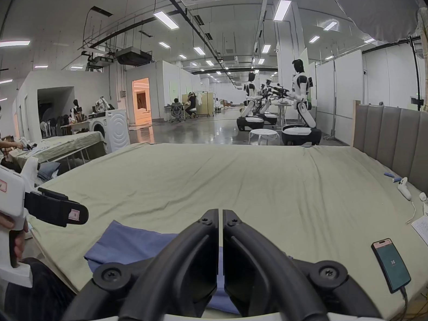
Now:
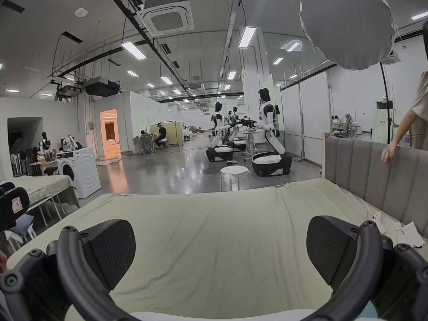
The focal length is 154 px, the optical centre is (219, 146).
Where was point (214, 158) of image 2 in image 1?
[244, 128]
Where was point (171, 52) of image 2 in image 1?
[204, 24]
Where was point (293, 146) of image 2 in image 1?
[324, 125]
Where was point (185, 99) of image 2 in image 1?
[218, 72]
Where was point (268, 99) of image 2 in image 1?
[302, 71]
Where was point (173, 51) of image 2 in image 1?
[206, 22]
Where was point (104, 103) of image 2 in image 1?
[136, 72]
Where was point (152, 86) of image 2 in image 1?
[184, 58]
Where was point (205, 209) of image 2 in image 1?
[232, 154]
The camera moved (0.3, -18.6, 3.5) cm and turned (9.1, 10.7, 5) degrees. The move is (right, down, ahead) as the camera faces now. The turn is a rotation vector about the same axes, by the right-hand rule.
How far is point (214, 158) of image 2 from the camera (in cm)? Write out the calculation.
In image 1: (244, 128)
Lens distortion: small
Without the rotation = (244, 128) rotated by (-9.1, -10.7, -5) degrees = (214, 152)
Shift in y = 152 - 158 = -6 px, too small to triangulate
Estimated depth ≈ 413.2 cm
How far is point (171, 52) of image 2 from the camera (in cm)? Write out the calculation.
In image 1: (204, 24)
Lens distortion: too large to triangulate
Estimated depth ≈ 673.3 cm
